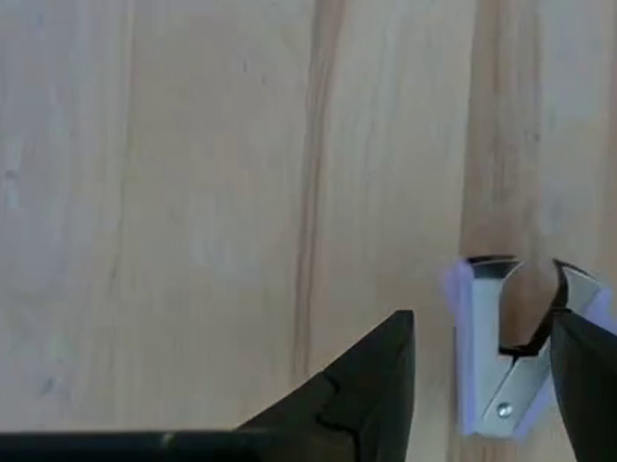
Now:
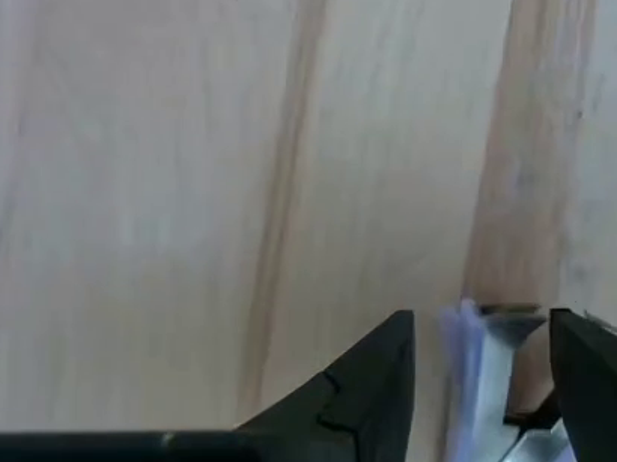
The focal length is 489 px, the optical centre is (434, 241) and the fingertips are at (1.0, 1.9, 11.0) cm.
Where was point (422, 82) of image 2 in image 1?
[408, 128]
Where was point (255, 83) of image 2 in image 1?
[282, 143]
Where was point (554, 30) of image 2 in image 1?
[509, 77]
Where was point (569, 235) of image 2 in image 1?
[541, 230]
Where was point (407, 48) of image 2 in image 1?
[394, 105]
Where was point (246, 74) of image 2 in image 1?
[275, 137]
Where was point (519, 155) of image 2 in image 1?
[492, 174]
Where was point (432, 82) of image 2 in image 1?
[416, 127]
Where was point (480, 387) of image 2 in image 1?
[475, 325]
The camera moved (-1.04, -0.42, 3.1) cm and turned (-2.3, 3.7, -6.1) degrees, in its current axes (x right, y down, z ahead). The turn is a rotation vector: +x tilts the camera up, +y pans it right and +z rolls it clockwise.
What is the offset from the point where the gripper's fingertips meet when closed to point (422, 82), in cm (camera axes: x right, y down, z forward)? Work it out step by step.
In image 1: (408, 128)
Lens distortion: small
Corrected for the turn = (408, 128) rotated by (2.3, -3.7, 6.1) degrees = (389, 103)
Shift in x = 389 - 422 = -33 px
Pixels from centre = 389 - 434 = -45 px
Depth = (focal length * move right - pixels from centre * move ahead) / shift = (489 * (-1.04) - (-45) * 3.1) / (-33) = (-508.56 - (-139.5)) / (-33) = -369.06 / (-33) = 11.2 cm
Right of the camera = (x - centre x) * depth / focal length = (422 - 434) * 11.2 / 489 = -0.3 cm
Down from the camera = (y - centre y) * depth / focal length = (82 - 241) * 11.2 / 489 = -3.6 cm
Offset = (right, down, depth) - fingertips = (-0.3, -3.6, 11.2) - (1.0, 1.9, 11.0) = (-1.3, -5.5, 0.2) cm
Between the fingers? no
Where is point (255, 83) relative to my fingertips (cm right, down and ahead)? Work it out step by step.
In image 1: (282, 143)
Lens distortion: small, but the parallax is too slight for a reliable depth
Estimated depth: about 10.3 cm
Right of the camera = (x - centre x) * depth / focal length = (255 - 434) * 10.3 / 489 = -3.8 cm
Down from the camera = (y - centre y) * depth / focal length = (83 - 241) * 10.3 / 489 = -3.3 cm
Offset = (right, down, depth) - fingertips = (-3.8, -3.3, 10.3) - (1.0, 1.9, 11.0) = (-4.8, -5.2, -0.7) cm
Between the fingers? no
